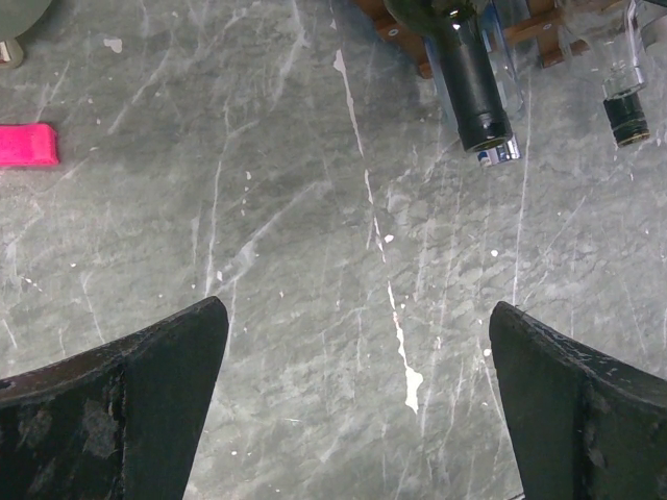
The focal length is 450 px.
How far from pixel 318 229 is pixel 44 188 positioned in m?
0.19

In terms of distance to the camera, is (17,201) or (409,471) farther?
(409,471)

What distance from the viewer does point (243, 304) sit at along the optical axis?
35.2cm

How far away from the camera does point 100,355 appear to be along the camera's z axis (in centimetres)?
9.9

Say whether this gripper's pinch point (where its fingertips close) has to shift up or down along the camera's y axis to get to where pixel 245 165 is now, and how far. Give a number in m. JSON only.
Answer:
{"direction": "up", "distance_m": 0.086}

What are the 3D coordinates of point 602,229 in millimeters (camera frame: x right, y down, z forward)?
(300, -23, 473)

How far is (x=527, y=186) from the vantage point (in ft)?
1.47

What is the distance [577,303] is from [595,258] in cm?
5.7

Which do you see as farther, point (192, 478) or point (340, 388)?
point (340, 388)

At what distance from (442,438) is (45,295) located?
12.72 inches

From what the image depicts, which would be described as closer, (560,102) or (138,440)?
(138,440)

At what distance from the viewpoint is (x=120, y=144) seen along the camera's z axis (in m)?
0.34

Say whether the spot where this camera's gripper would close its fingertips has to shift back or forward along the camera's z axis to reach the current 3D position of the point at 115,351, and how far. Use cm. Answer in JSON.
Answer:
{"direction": "back", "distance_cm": 4.9}

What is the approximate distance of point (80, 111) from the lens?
0.34 metres

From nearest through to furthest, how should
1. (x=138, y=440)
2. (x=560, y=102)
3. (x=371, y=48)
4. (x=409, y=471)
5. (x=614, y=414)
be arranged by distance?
1. (x=614, y=414)
2. (x=138, y=440)
3. (x=409, y=471)
4. (x=371, y=48)
5. (x=560, y=102)

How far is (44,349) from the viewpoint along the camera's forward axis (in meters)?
0.31

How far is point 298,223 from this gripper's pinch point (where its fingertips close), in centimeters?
23.1

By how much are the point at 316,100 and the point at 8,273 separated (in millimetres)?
258

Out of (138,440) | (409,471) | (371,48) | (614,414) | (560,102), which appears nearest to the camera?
(614,414)

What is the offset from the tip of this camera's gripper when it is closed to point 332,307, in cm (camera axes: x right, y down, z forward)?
(-0.8, 2.9, 22.2)

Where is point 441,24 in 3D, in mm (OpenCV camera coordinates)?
(63, -131, 256)

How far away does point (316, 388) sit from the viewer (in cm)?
35.8

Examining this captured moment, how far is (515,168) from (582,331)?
18.4 cm

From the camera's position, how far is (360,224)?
1.276 feet

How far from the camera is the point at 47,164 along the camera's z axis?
0.32 m

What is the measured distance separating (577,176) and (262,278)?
14.14 inches

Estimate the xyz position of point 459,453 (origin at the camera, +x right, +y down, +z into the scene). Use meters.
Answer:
(0.111, 0.180, 0.385)
